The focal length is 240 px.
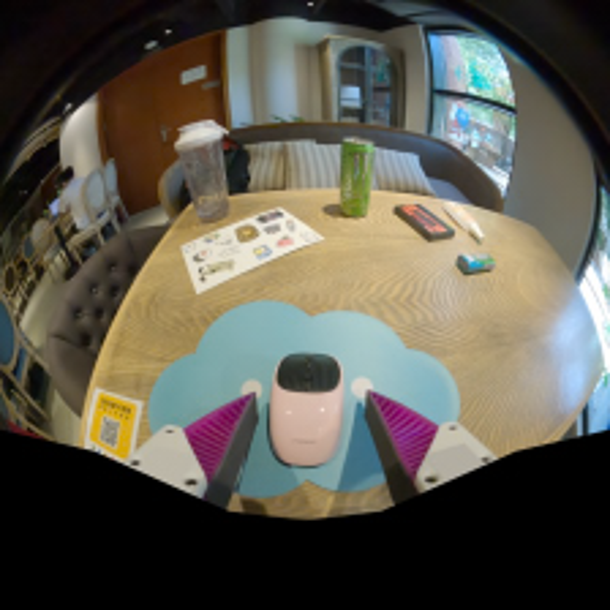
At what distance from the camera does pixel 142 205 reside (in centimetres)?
255.9

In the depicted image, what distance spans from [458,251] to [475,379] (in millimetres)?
254

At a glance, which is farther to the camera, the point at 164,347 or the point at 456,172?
the point at 456,172

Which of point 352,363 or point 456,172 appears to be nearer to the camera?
point 352,363

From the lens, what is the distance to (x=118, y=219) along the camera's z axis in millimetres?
2370

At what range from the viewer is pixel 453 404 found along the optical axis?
0.613 feet

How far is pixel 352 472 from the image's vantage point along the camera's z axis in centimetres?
15.7

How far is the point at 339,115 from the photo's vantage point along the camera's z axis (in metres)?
1.880

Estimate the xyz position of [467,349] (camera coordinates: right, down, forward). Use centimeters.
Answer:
(19.0, 5.4, 22.9)

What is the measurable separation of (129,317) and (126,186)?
344.9 cm

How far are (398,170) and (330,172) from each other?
1.221 feet

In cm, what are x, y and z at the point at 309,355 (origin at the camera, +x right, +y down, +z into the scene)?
(0.3, 4.6, 21.3)

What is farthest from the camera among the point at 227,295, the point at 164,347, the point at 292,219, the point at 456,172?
the point at 456,172

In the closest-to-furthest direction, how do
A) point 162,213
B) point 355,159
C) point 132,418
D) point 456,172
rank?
point 132,418
point 355,159
point 456,172
point 162,213

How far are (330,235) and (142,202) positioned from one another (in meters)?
3.435

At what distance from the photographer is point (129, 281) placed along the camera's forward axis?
0.596 metres

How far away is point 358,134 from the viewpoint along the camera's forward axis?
45.53 inches

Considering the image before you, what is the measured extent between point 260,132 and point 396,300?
4.789 ft

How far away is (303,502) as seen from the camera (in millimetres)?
142

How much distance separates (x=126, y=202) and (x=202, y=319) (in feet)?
11.819

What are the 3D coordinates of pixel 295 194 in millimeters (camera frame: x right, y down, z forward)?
(-23, -253, 510)

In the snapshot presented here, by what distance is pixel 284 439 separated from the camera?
0.157 metres

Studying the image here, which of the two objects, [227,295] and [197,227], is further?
[197,227]
